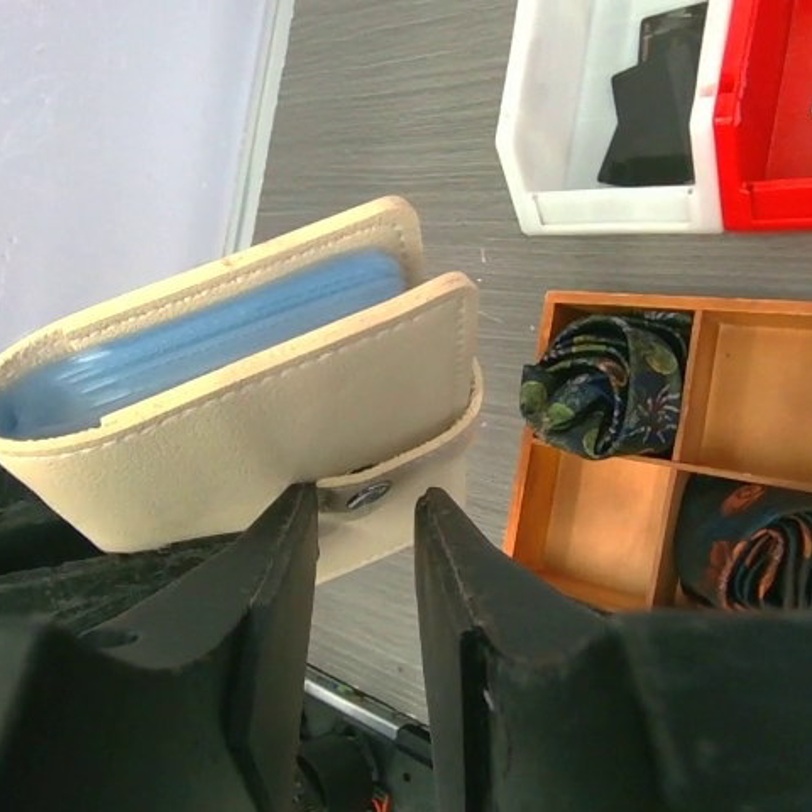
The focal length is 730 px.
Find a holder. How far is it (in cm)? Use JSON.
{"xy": [246, 389], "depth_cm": 11.0}
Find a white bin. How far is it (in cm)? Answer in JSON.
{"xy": [550, 153], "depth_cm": 45.9}
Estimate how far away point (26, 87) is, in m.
0.577
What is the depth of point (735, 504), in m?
0.353
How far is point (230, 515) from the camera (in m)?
0.140
